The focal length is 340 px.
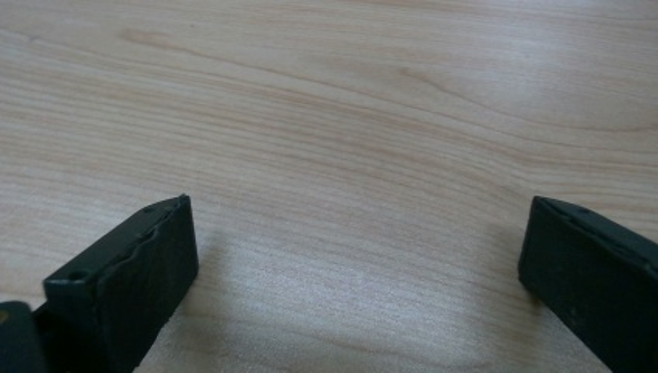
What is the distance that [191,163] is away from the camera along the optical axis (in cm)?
11.2

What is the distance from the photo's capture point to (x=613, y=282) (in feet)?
0.20

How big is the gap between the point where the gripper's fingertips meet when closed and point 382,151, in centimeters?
2.1

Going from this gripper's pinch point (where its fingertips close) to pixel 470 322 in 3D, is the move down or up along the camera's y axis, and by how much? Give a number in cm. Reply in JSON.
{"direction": "down", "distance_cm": 3.0}

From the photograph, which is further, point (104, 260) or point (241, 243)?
point (241, 243)

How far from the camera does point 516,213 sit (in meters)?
0.10

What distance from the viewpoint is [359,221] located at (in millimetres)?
103

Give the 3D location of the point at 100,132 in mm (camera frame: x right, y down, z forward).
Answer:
(-80, -19, 118)

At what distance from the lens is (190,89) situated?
0.13 m

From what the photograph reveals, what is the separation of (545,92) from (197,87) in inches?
5.17

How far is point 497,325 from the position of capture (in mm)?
89

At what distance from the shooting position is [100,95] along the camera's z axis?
4.95 inches

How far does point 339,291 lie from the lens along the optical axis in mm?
93

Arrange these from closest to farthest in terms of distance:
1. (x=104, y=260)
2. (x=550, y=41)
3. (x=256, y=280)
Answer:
1. (x=104, y=260)
2. (x=256, y=280)
3. (x=550, y=41)

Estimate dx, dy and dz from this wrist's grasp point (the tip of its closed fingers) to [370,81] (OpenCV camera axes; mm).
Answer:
(7, -46, 16)

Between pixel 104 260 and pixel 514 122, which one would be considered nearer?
pixel 104 260

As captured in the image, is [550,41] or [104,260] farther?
[550,41]

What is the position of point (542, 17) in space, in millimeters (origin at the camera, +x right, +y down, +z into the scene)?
(93, -73, 146)

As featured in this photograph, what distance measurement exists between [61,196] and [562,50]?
0.631ft

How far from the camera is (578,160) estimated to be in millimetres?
113

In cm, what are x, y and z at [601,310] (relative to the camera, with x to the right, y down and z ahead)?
(5.2, 2.3, 6.3)

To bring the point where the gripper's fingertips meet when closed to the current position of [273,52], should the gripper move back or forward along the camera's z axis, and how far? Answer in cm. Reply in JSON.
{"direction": "forward", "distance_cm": 2.3}

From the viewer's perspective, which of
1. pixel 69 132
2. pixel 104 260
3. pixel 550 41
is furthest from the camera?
pixel 550 41

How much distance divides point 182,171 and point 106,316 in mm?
63

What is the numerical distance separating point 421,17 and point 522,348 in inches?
5.10

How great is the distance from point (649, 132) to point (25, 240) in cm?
20.7

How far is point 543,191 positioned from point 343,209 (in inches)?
2.55
